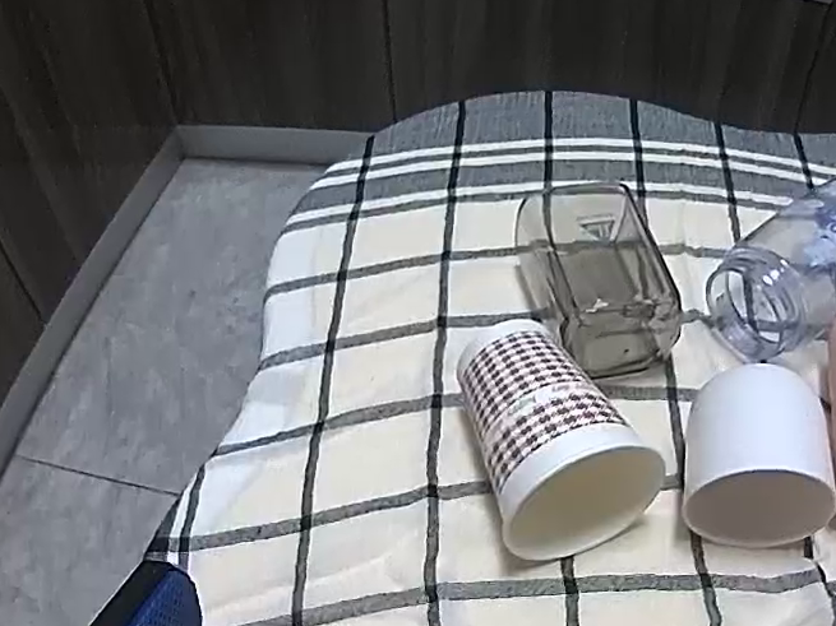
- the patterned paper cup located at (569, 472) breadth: 0.06 meters
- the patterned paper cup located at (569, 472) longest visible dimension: 0.10 meters
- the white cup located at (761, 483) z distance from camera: 0.31 meters
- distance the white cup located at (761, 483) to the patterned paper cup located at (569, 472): 0.08 meters
